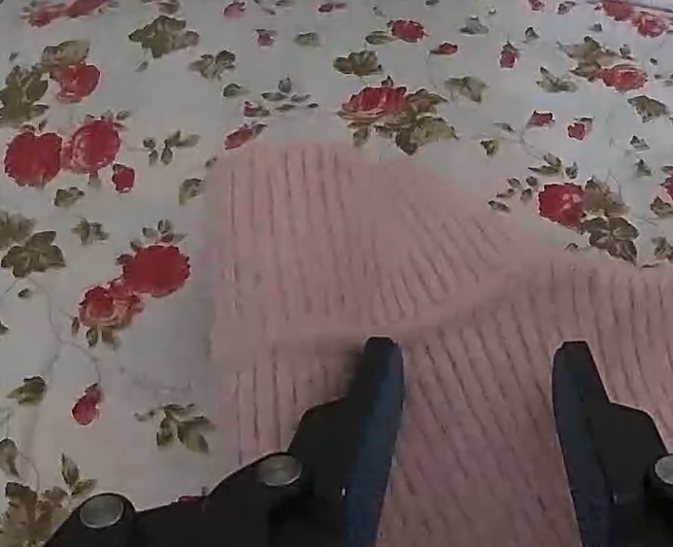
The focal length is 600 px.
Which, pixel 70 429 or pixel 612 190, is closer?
pixel 70 429

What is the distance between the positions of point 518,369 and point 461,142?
90 mm

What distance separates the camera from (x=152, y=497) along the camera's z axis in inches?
5.19

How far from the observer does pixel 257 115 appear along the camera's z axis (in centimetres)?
19.3

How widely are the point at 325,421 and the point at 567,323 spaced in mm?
68

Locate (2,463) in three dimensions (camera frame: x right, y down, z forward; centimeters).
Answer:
(-8.8, 5.0, 13.2)

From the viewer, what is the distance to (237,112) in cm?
19.2

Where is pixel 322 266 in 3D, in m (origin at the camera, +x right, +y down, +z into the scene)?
(-0.003, -0.002, 0.142)

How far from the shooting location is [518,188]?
18.3 centimetres

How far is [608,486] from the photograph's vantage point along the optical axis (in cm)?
7.5

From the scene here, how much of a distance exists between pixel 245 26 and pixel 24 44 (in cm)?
9.4

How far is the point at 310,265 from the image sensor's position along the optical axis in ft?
0.466

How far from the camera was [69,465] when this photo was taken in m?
0.134

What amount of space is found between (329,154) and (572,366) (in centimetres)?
8.6

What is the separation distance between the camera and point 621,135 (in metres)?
0.196

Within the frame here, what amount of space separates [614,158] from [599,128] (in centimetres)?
1.4

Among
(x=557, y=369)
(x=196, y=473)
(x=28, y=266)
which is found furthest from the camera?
(x=28, y=266)

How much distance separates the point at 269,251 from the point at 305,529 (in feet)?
0.258

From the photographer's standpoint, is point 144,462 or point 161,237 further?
point 161,237

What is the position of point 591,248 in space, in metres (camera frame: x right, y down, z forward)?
(0.078, -0.007, 0.172)

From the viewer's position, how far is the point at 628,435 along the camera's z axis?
8.5 cm

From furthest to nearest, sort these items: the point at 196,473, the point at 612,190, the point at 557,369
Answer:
1. the point at 612,190
2. the point at 196,473
3. the point at 557,369
